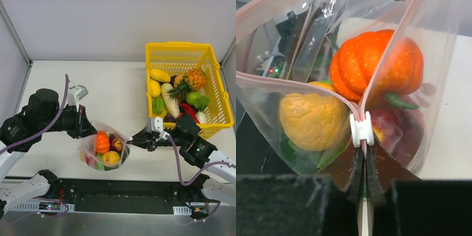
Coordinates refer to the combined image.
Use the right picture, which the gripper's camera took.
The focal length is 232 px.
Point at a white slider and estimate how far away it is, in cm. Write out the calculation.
Position in the image: (362, 130)
Opposite edges: (351, 130), (372, 127)
Apparent size = sqrt((372 - 351)^2 + (130 - 127)^2) = 21 px
Real size ≈ 1.1 cm
Distance from the camera = focal length * real size / apparent size = 232 * 1.1 / 21 = 12.2 cm
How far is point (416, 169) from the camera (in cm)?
41.3
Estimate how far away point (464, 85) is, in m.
0.58
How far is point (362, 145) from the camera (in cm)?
11.3
